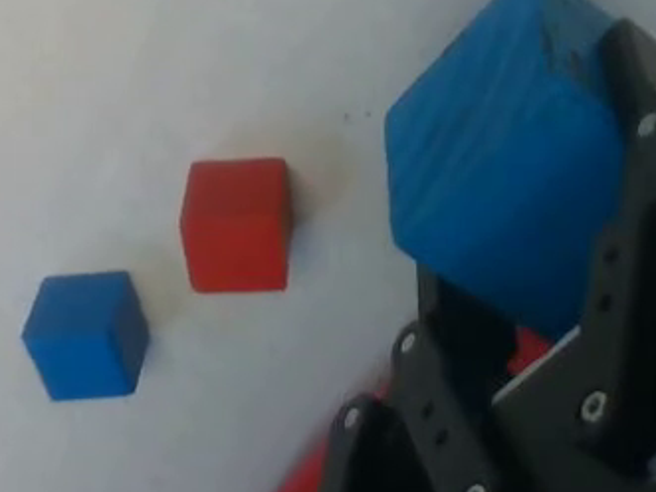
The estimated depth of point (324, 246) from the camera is 38.4 cm.
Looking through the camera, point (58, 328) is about 37.6 cm away.
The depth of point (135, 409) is 43.4 cm.
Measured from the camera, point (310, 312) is 40.2 cm away.
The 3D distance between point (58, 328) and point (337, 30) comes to 12.7 cm.
